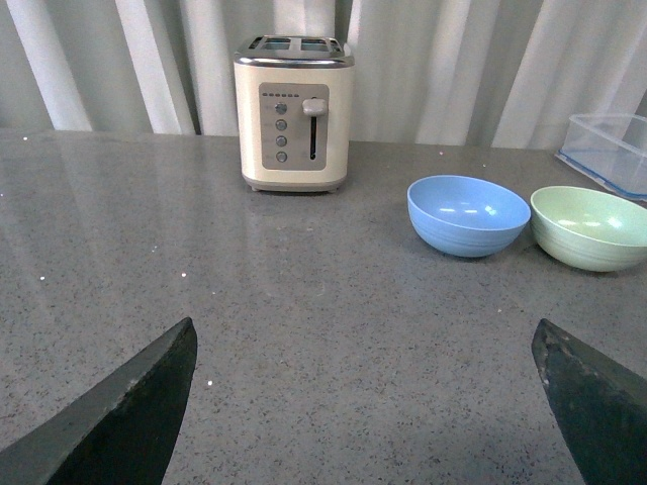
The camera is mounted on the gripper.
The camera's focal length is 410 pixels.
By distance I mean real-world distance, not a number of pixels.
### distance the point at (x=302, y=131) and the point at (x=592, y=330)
38.1 centimeters.

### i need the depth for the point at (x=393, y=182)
62.7 centimeters.

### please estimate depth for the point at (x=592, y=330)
36.6 centimeters.

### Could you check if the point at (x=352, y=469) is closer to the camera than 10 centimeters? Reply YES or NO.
NO.

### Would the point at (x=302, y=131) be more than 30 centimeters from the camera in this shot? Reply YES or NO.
YES.

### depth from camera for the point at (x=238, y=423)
27.4 centimeters.

